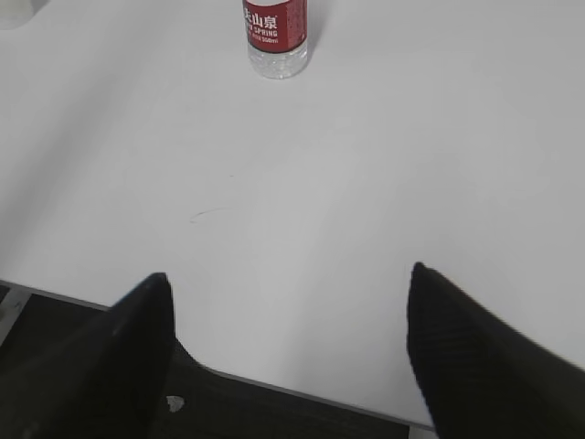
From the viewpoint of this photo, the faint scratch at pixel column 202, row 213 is 38.8 cm away.
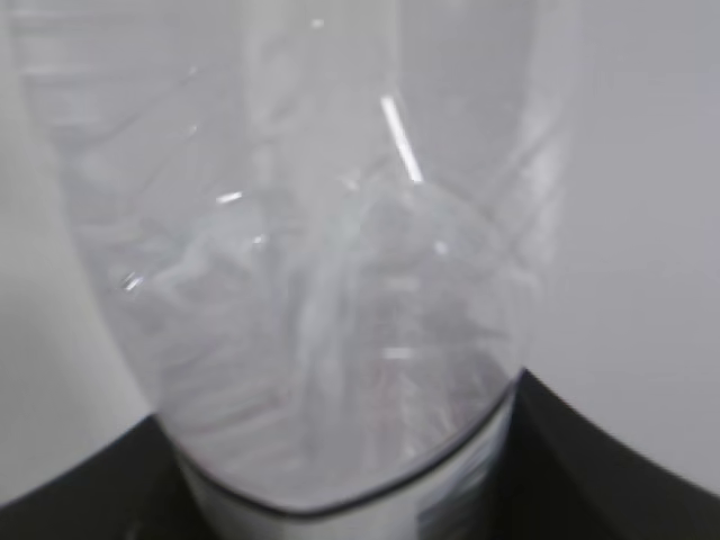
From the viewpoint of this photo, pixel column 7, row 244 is 20.9 cm away.
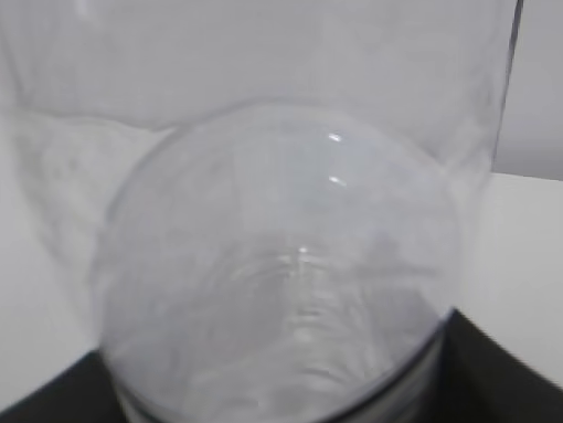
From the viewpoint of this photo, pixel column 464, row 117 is 35.7 cm away.
